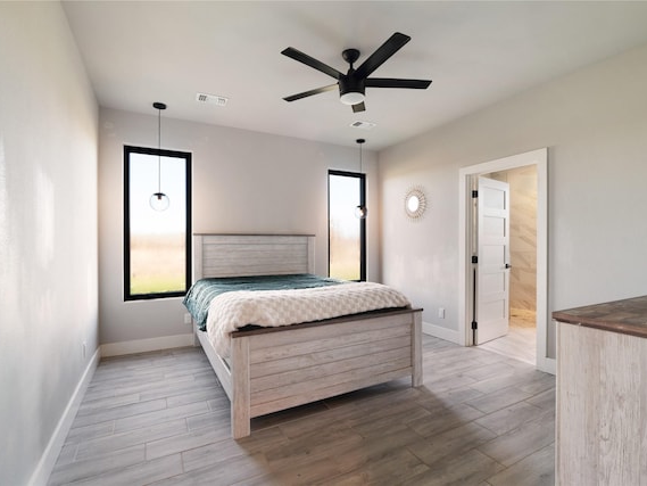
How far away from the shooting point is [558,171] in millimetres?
3072

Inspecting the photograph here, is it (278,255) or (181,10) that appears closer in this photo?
(181,10)

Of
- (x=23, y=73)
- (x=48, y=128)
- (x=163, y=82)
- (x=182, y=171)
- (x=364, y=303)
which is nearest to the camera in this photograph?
(x=23, y=73)

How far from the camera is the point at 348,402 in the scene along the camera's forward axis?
263 cm

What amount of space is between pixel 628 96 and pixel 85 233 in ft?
16.1

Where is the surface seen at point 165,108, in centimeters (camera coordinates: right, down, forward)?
(-185, -158, 382)

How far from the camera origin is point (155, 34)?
247 centimetres

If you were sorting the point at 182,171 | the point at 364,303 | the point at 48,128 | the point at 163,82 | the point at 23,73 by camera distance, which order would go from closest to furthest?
the point at 23,73 < the point at 48,128 < the point at 364,303 < the point at 163,82 < the point at 182,171

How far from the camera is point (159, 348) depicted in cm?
399

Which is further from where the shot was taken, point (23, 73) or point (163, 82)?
point (163, 82)

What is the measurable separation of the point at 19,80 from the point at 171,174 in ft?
8.93

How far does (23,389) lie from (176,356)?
233 centimetres

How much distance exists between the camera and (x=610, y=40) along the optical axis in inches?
96.9

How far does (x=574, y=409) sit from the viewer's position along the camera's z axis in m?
1.14

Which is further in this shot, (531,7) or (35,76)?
(531,7)

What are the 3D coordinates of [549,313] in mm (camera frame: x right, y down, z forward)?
(2231, 693, 3073)

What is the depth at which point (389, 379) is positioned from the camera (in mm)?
2749

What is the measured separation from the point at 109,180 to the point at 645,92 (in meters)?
5.29

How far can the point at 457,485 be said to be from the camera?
1.69 m

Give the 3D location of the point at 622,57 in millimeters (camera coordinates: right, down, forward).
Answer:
(2524, -1563, 2612)

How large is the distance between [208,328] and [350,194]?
357 cm

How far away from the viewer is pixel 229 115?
13.1ft

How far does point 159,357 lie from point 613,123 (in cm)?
508
